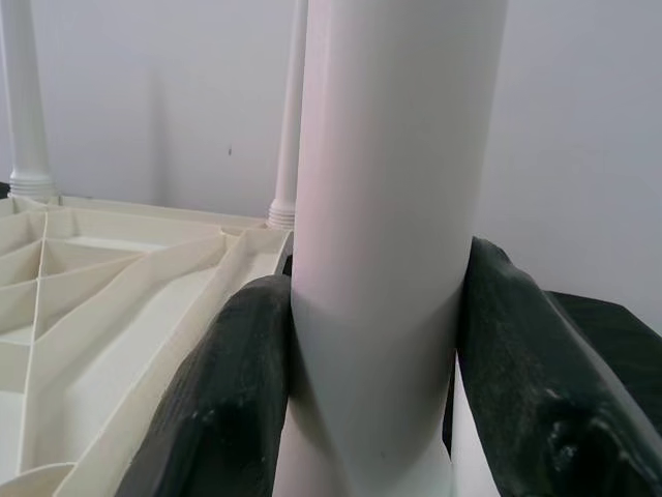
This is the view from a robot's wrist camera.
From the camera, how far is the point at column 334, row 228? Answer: approximately 7.2 centimetres
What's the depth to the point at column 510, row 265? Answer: approximately 7.7 centimetres
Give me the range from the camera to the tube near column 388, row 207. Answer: approximately 6.9 centimetres
